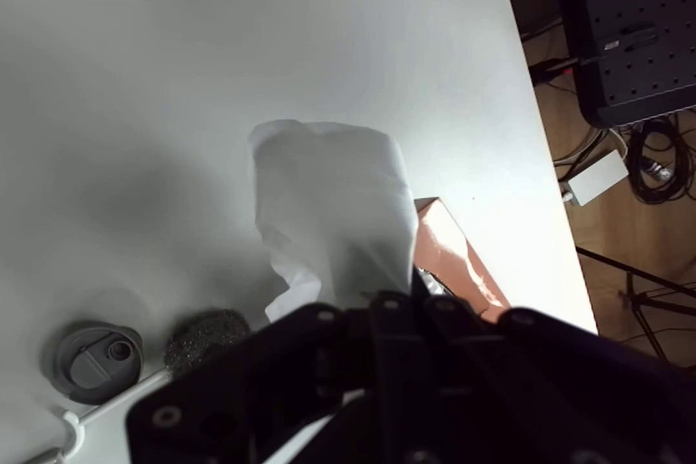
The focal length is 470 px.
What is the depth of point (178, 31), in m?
0.50
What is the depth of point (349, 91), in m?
0.53
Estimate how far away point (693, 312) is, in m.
1.28
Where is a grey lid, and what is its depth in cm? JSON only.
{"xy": [98, 363], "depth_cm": 48.4}
